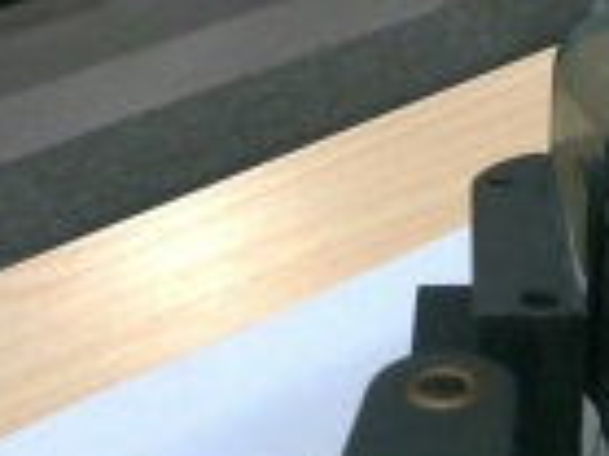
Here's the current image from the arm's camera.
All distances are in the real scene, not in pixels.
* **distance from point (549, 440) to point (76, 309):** 29.0 centimeters
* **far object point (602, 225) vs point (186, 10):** point (186, 10)
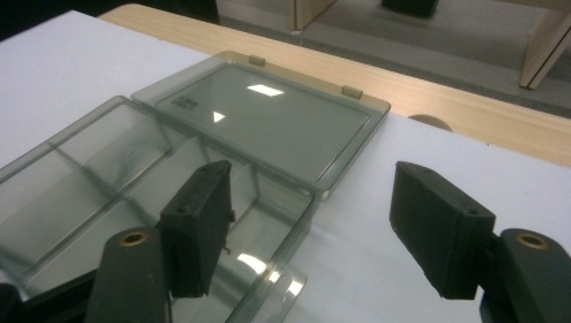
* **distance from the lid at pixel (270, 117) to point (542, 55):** 147.4 centimeters
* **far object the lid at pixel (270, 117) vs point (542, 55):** point (542, 55)
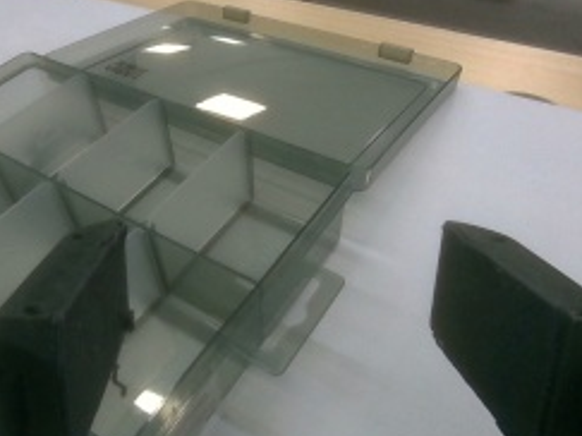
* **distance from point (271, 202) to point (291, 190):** 1.5 centimeters
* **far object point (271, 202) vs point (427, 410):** point (271, 202)
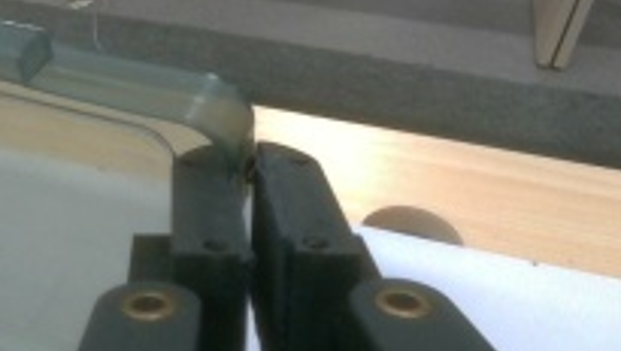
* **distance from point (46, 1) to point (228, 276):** 182.8 centimeters
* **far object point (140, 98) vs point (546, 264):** point (546, 264)
